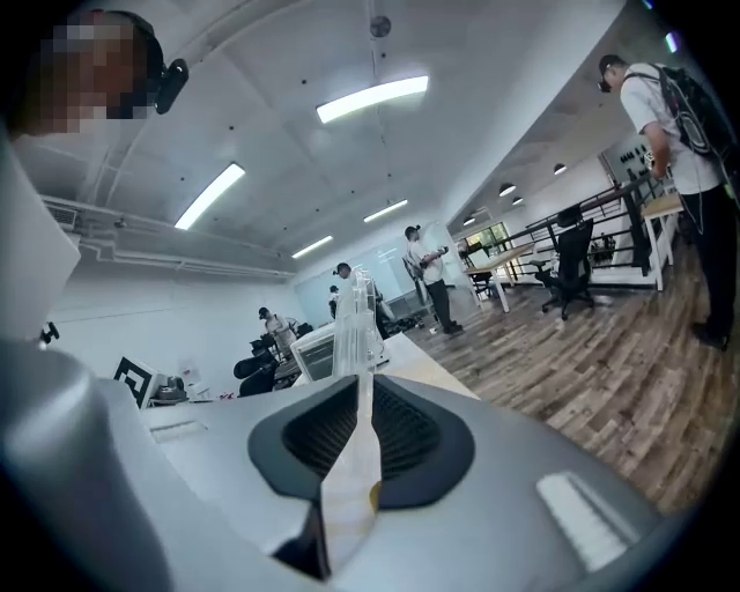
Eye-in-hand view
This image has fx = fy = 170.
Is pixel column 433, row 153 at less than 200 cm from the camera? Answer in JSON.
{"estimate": false}

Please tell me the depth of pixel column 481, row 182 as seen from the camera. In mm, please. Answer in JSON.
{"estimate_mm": 2625}

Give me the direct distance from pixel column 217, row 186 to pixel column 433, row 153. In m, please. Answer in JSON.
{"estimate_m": 4.516}

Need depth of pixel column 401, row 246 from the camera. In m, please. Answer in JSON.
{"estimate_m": 5.166}

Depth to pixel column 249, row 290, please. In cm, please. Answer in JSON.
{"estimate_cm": 412.2}

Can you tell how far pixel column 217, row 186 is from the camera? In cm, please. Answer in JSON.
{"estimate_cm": 138.2}

